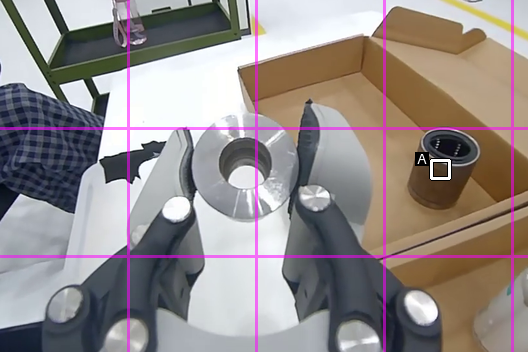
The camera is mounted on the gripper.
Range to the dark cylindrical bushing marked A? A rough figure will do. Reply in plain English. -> Looks like 28 cm.
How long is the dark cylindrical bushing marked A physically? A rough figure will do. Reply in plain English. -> 8 cm end to end.
